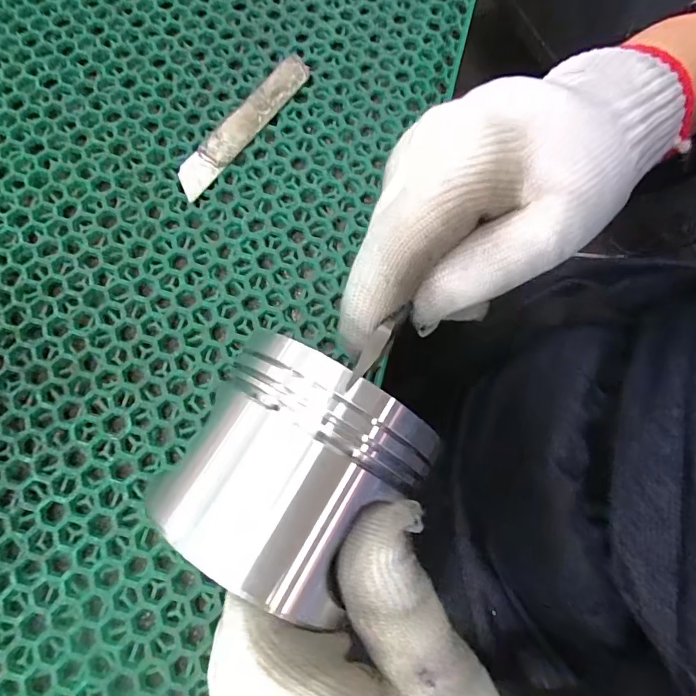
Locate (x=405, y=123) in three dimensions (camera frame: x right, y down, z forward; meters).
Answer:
(0.032, -0.126, 0.249)

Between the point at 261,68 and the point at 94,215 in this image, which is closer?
the point at 94,215

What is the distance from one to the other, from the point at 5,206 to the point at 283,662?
9.68 inches

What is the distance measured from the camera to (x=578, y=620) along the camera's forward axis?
261 mm

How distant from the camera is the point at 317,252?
0.227 metres

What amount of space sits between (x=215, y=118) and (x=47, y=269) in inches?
4.63

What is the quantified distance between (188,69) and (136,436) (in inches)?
8.03

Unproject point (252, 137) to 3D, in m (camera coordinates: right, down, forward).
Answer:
(-0.052, -0.114, 0.240)

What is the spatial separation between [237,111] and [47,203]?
10.9cm

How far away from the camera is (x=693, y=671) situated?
0.168 m

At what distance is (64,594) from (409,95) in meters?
0.295

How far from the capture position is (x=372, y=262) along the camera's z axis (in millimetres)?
135

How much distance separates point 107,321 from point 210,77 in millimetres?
149

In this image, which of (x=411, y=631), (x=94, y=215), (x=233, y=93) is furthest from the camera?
(x=233, y=93)

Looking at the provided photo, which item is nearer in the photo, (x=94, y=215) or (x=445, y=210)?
(x=445, y=210)

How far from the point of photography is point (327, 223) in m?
0.231

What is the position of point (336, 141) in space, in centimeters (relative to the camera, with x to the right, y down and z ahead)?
(-0.6, -11.3, 24.3)

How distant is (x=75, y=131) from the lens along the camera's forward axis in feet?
0.783

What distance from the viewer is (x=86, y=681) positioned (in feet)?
0.576

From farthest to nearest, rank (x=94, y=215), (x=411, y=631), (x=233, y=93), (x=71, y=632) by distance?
(x=233, y=93), (x=94, y=215), (x=71, y=632), (x=411, y=631)

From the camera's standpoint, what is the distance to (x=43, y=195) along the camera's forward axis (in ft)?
0.747

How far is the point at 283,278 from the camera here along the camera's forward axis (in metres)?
0.225

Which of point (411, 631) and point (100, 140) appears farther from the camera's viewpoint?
point (100, 140)
